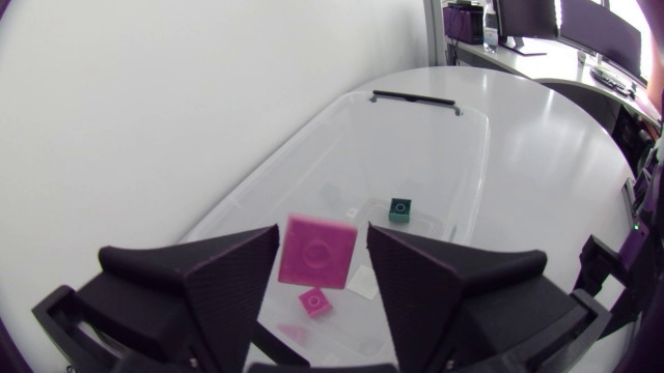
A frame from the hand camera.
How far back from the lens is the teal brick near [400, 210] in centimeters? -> 33.0 cm
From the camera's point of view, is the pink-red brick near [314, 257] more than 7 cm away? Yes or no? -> yes
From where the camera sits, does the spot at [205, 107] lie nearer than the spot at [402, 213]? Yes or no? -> no
